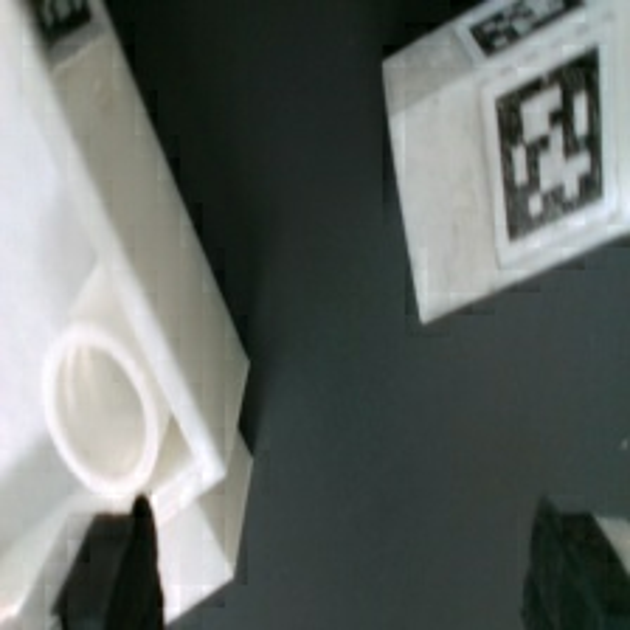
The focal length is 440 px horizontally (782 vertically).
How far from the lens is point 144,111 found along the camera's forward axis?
0.128m

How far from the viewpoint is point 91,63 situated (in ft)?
0.370

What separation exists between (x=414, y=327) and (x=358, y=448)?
0.033m

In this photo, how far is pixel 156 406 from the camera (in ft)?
0.393

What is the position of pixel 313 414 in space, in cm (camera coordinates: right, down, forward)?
(-0.2, 2.1, 15.5)

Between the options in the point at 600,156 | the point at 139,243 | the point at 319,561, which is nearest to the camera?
the point at 600,156

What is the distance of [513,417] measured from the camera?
0.150 metres

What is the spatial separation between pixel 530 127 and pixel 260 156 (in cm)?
7.2

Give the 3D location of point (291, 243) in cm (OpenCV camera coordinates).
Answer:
(-0.9, -1.2, 13.7)

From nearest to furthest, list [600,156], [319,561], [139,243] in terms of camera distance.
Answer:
[600,156] → [139,243] → [319,561]

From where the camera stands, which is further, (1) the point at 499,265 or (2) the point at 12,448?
(2) the point at 12,448

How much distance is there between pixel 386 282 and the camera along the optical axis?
0.139 meters

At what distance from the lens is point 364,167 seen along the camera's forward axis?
0.129m

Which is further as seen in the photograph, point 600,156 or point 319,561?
point 319,561

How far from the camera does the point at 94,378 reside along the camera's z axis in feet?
0.442

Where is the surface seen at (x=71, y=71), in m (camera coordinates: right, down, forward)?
(-0.058, -0.031, 0.105)

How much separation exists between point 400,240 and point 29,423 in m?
0.135

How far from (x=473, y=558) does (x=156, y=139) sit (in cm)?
13.9

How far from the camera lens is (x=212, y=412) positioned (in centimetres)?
12.4

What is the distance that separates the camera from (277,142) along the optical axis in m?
0.128

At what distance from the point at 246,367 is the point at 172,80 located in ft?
0.180

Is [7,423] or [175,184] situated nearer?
[175,184]

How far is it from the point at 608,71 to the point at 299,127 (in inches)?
2.91
